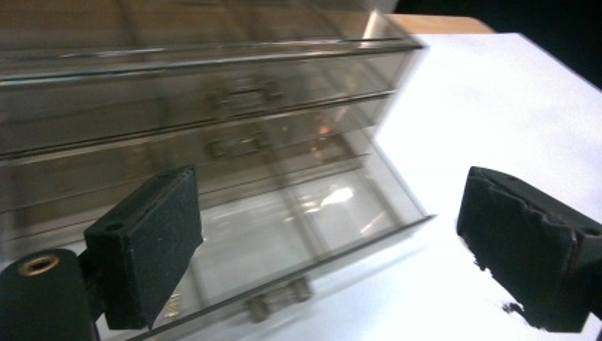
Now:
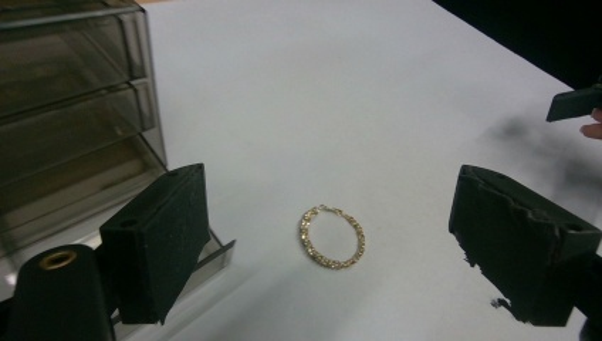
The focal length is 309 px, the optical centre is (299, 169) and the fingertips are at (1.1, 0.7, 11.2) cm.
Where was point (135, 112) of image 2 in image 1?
[370, 114]
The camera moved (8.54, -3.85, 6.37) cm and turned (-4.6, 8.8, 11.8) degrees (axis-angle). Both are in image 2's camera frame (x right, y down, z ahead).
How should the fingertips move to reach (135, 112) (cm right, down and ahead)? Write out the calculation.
Match in image 1: (370, 114)
Lens distortion: small
With the camera's turn undone = (370, 114) rotated by (4.6, -8.8, -11.8) degrees = (307, 81)
Disparity in x = 307 - 135 = 172 px
Pixels from centre = 307 - 299 = 8 px
Depth = (focal length * move right - pixels from centre * move ahead) / disparity = (309 * 8.54 - 8 * 6.37) / 172 = (2638.86 - 50.96) / 172 = 2587.9 / 172 = 15.0 cm
Right of the camera = (x - centre x) * depth / focal length = (135 - 299) * 15.0 / 309 = -8.0 cm
Down from the camera = (y - centre y) * depth / focal length = (112 - 169) * 15.0 / 309 = -2.8 cm
From the fingertips = (right, down, depth) - fingertips = (-8.0, -2.8, 15.0) - (1.1, 0.7, 11.2) = (-9.1, -3.5, 3.8) cm
Between the fingers? no
